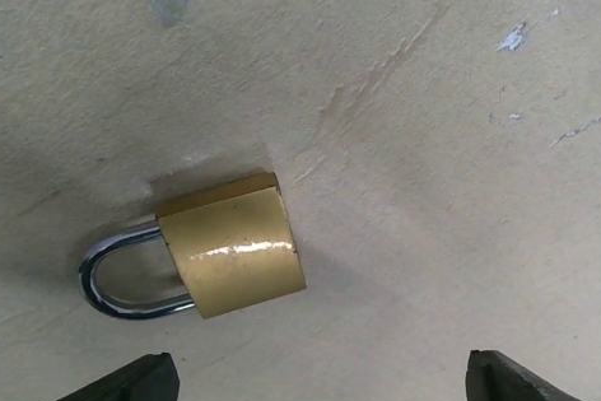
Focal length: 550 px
Prompt: What's the fingertip-to-target distance if the target is the padlock @ x=222, y=225?
Response: 0.045 metres

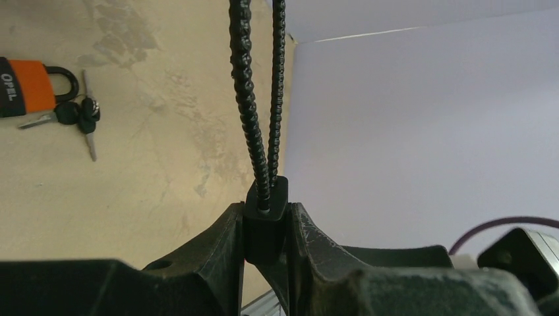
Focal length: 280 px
Prompt: What's the fingertip-to-target distance if the target is the padlock?
Response: 0.234 metres

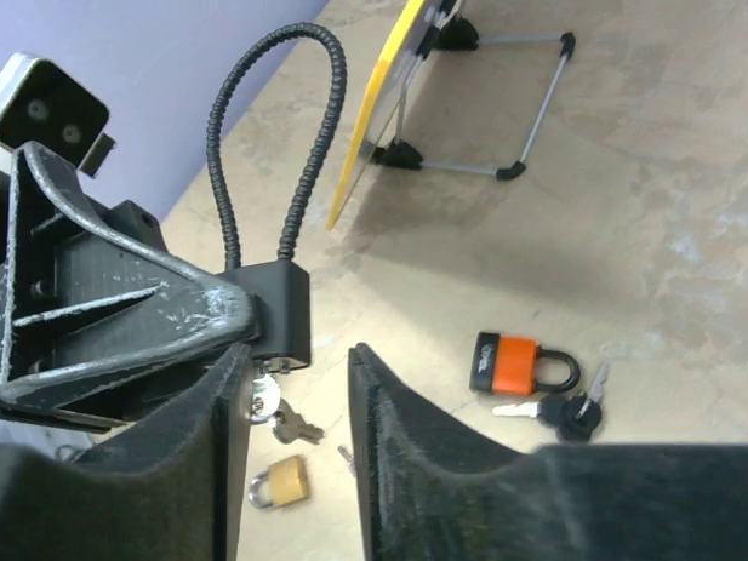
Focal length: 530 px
Prompt: What's the fingertip-to-target distance if the target is the padlock @ x=508, y=356?
Response: 0.279 metres

